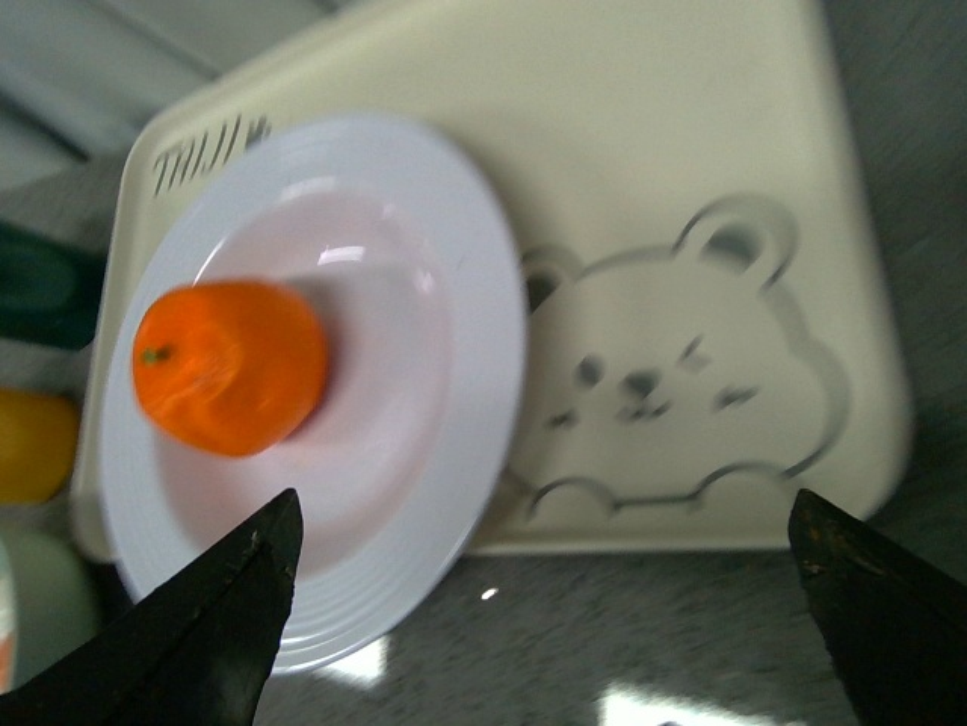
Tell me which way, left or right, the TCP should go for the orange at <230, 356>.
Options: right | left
left
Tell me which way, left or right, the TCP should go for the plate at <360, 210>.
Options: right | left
left
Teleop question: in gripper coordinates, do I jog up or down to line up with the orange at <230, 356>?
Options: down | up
down
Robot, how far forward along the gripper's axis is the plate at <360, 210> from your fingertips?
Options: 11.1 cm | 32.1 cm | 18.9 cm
18.9 cm
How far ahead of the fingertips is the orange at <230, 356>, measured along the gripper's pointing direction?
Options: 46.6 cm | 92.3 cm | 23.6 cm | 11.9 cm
11.9 cm
